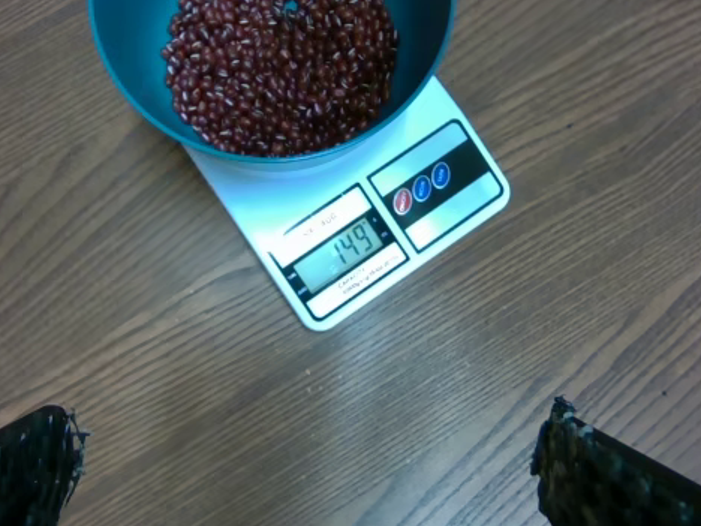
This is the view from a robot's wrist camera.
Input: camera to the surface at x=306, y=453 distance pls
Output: around 29.0 cm
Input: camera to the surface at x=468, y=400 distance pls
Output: around 30.3 cm
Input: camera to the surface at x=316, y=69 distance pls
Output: around 26.1 cm
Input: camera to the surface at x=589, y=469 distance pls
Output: around 8.3 cm
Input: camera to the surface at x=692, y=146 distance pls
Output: around 33.9 cm
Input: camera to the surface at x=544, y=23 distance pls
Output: around 34.1 cm
